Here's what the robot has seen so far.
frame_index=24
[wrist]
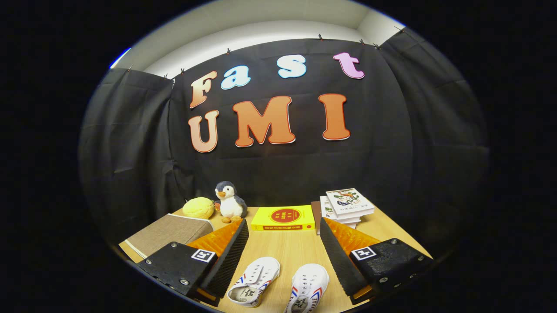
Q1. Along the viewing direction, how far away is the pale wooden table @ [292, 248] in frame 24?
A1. 38.5 cm.

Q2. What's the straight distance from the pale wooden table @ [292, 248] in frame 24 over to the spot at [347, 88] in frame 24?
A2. 95.9 cm.

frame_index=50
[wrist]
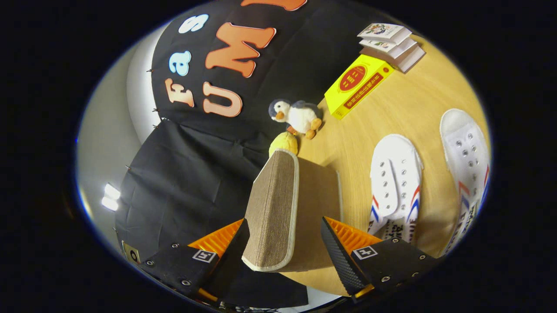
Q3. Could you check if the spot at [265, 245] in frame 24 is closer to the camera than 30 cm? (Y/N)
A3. N.

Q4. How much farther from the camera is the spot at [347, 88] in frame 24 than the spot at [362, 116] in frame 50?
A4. 37.2 cm.

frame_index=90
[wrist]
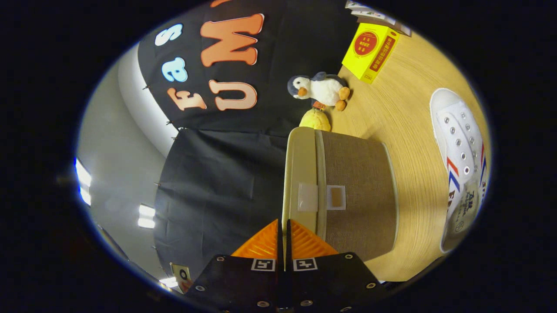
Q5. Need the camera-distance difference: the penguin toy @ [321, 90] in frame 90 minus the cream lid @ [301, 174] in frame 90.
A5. 23.9 cm.

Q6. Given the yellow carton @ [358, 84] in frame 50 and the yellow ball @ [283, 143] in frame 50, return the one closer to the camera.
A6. The yellow carton.

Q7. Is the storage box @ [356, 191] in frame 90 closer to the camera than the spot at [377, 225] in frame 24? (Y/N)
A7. Y.

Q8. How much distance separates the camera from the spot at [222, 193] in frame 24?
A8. 58.9 cm.

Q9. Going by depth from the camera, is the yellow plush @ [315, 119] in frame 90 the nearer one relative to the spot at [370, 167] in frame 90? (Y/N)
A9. N.

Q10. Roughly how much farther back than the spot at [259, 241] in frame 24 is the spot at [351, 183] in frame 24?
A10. 34.7 cm.

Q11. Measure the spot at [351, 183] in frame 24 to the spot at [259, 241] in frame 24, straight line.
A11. 62.9 cm.

